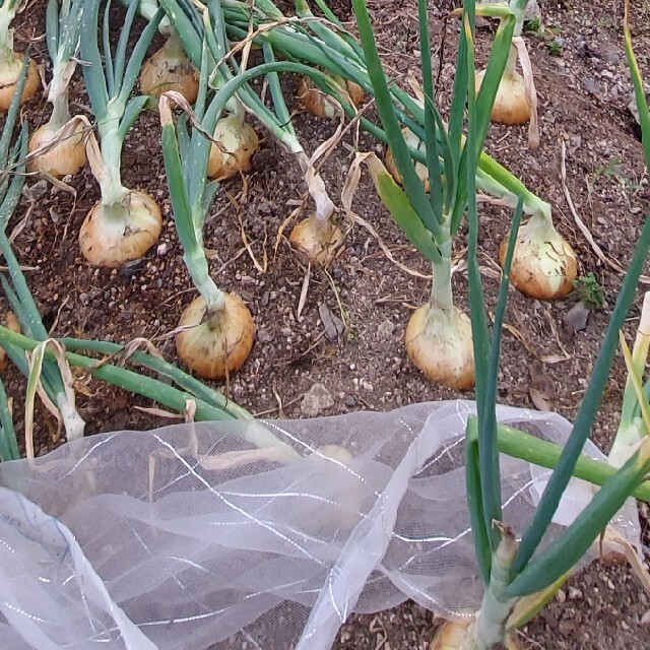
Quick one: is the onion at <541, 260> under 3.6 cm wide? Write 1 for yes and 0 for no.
0

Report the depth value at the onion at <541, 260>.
Estimated at 102 cm.

